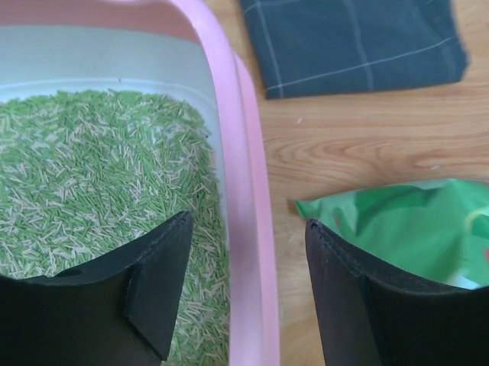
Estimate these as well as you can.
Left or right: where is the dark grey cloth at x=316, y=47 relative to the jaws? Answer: right
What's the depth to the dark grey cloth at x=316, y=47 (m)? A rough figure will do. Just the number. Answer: 0.31
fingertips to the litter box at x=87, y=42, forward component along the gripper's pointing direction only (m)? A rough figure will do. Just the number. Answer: 0.18
